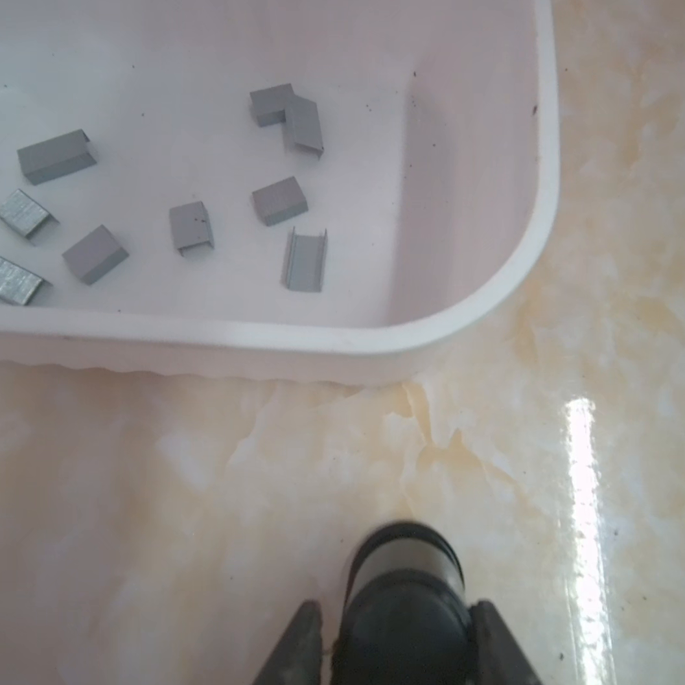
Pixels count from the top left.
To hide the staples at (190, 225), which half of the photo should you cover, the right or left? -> left
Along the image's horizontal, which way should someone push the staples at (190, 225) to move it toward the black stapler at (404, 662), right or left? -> right
